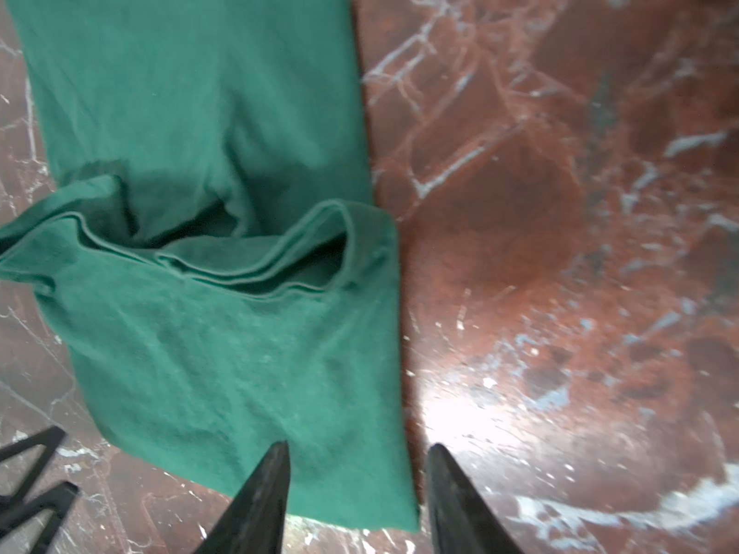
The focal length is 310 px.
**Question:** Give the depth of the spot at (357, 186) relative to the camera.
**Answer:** 6.0 inches

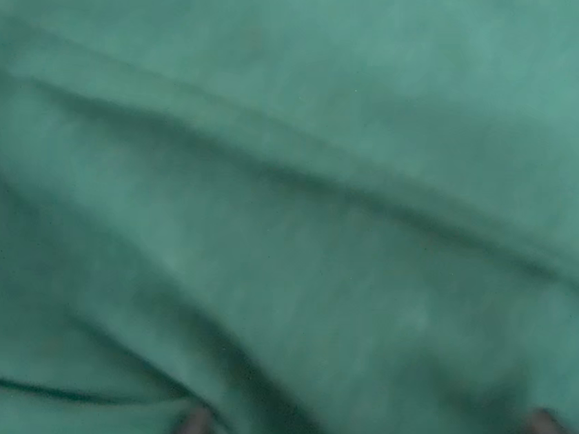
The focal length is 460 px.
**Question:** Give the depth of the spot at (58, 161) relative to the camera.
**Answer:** 4.1 inches

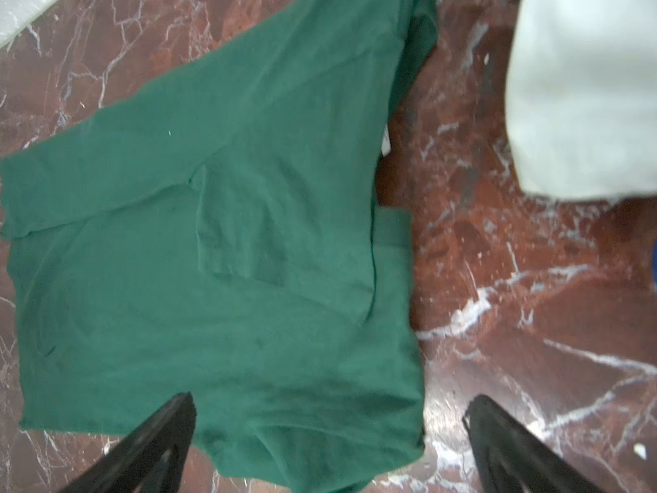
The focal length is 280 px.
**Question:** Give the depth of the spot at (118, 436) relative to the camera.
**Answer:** 13.4 inches

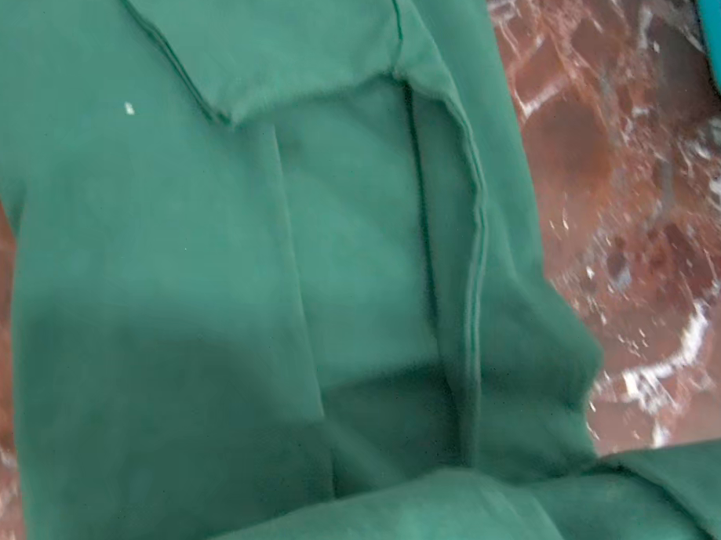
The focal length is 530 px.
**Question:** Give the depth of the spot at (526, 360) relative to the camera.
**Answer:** 10.8 inches

